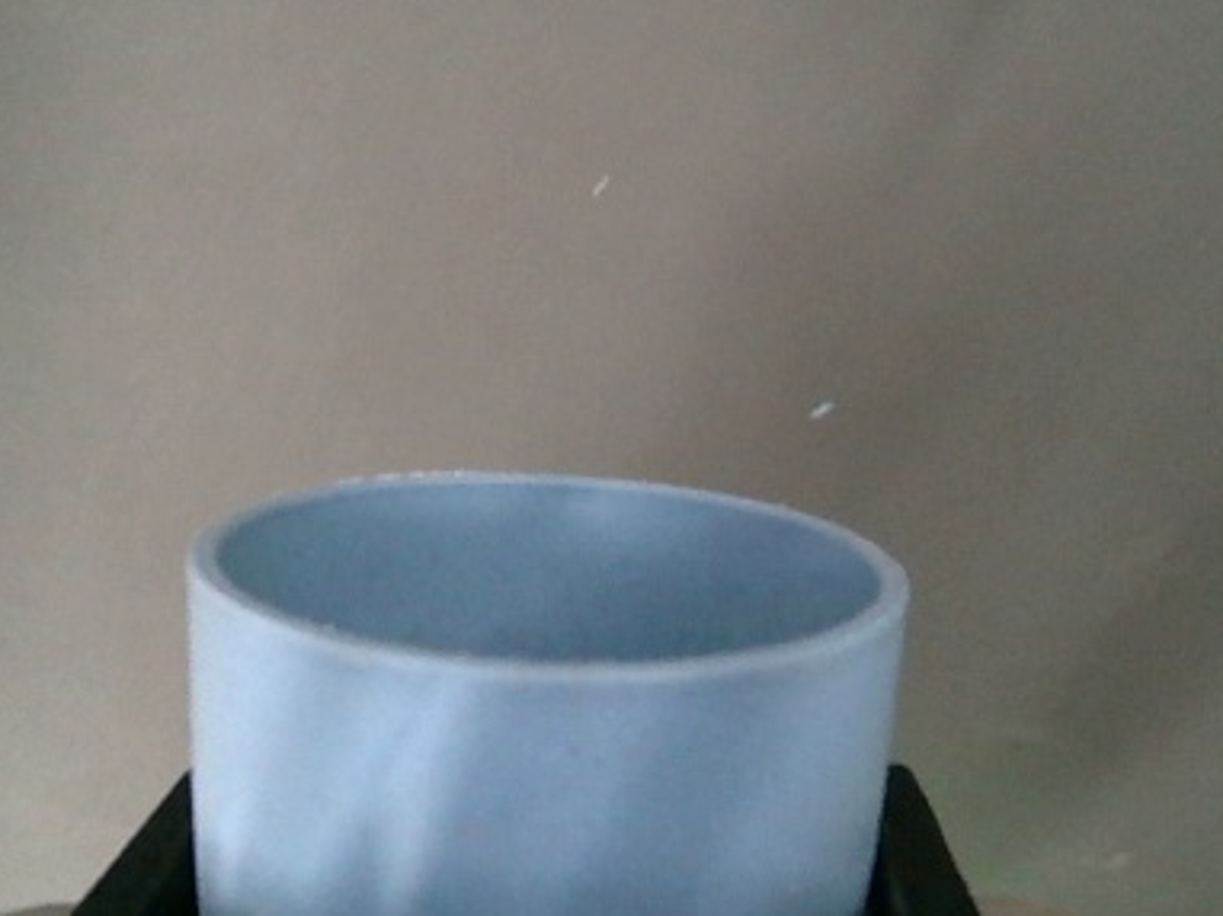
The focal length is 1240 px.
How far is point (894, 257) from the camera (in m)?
0.557
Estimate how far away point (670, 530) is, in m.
0.169
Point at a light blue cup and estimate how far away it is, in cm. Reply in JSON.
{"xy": [542, 754], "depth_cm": 10.4}
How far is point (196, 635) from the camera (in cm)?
12.1
